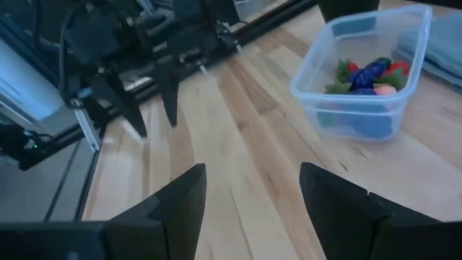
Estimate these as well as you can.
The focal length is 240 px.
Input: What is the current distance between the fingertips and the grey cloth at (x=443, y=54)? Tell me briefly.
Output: About 34.1 cm from the grey cloth at (x=443, y=54).
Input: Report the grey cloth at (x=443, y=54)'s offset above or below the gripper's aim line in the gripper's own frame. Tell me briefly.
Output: You'd move 4.3 cm up.
